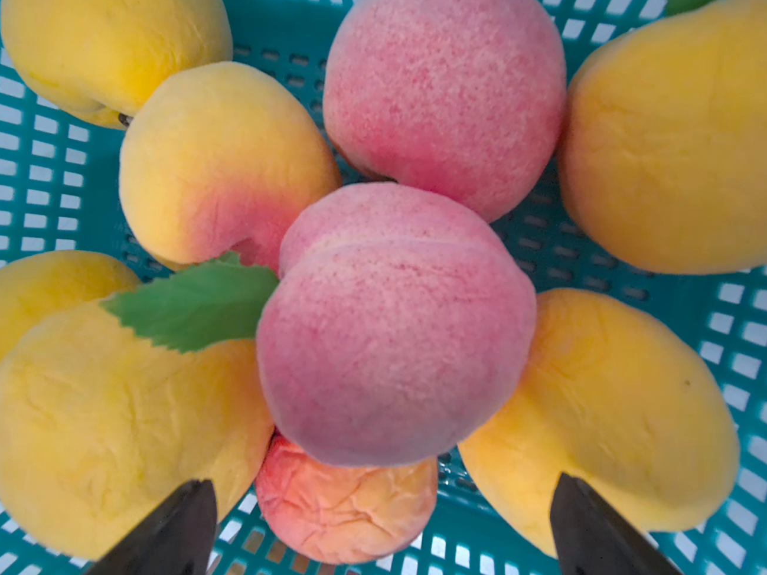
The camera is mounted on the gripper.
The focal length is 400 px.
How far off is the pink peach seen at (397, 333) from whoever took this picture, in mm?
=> 84
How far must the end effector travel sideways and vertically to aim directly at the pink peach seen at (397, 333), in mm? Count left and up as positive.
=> [-3, 40]
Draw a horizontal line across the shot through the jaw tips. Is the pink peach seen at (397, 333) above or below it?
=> above
